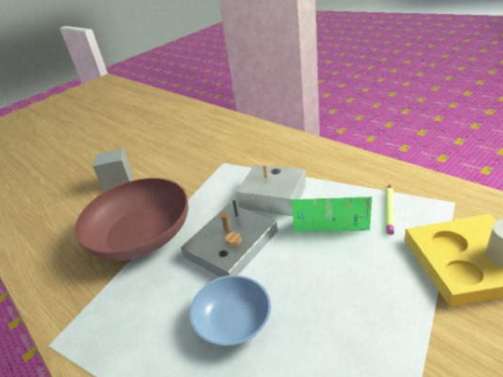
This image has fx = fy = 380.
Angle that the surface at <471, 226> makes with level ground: 0 deg
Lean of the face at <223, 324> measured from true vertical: 90 deg
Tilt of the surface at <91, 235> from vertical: 51 deg
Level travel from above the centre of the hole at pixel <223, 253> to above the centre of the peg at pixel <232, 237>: 2.7 centimeters
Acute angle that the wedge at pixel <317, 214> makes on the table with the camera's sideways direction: 6 deg
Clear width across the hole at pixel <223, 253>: 1.4 centimeters
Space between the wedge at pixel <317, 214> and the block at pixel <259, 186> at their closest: 0.7 centimeters
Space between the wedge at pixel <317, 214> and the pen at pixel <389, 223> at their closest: 2.1 centimeters
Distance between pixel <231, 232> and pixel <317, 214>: 12.7 centimeters
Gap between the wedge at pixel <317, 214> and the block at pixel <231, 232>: 2.4 centimeters
